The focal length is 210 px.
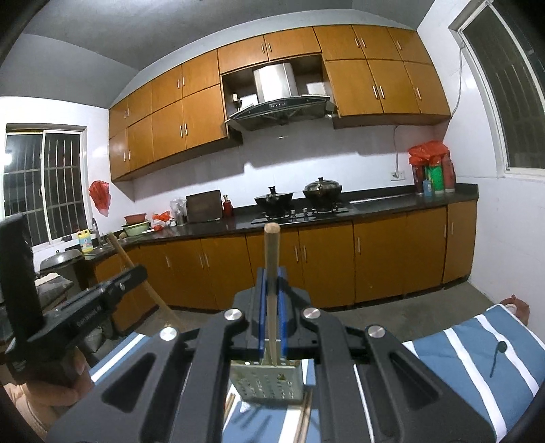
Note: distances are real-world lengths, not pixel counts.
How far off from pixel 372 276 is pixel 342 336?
1553 millimetres

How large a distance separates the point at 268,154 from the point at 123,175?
1673 millimetres

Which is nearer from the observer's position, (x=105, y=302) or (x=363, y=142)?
(x=105, y=302)

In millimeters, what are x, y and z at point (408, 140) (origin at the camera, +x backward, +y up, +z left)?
(-1622, 807, -1350)

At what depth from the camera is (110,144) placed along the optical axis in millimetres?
1882

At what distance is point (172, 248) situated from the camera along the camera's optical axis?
166.7cm

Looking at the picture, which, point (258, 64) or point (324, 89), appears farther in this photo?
point (324, 89)

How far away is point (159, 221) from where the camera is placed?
7.091 feet

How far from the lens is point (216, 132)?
1.609 m

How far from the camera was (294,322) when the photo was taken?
7.6 centimetres

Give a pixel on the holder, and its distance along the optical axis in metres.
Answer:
(266,383), 0.282 metres

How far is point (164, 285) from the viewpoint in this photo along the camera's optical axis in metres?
1.791

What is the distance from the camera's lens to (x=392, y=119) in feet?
4.817

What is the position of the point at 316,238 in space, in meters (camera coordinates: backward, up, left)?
(-1.413, -0.108, -0.310)

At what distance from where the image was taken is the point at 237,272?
1.582 metres

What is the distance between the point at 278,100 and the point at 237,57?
0.678 m

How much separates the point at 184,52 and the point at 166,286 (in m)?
2.457
